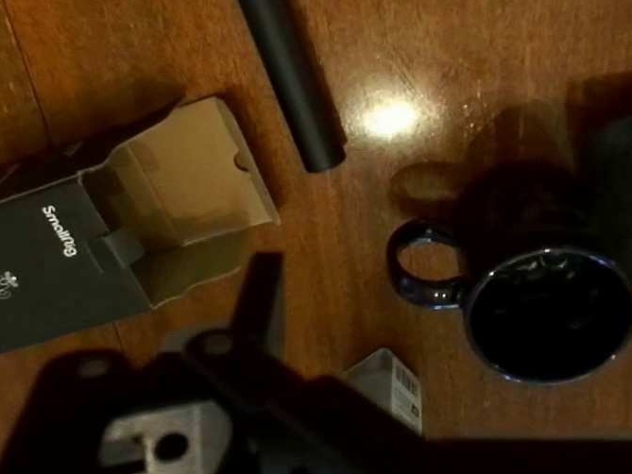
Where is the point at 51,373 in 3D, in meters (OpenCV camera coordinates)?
(-0.040, 0.021, 0.108)

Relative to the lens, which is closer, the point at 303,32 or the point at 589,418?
the point at 303,32

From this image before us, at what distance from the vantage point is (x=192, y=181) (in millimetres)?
421

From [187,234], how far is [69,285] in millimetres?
82

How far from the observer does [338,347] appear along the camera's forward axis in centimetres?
48.1

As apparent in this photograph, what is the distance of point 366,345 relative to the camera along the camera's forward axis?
0.478 metres

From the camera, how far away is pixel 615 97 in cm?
37.3

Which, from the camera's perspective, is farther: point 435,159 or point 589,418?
point 589,418

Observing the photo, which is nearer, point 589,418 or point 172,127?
point 172,127

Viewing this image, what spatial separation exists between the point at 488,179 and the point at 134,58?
213 mm

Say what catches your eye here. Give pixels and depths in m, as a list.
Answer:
- dark mug (549, 319): 0.368 m

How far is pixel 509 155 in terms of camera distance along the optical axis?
397 mm

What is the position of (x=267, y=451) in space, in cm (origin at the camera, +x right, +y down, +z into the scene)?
(-0.7, 2.9, 9.7)

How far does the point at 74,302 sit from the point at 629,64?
0.330m

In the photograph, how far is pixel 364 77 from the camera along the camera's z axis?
381 millimetres

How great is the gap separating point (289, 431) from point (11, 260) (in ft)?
1.092

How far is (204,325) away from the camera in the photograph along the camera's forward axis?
1.580 ft

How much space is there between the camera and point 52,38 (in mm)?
387
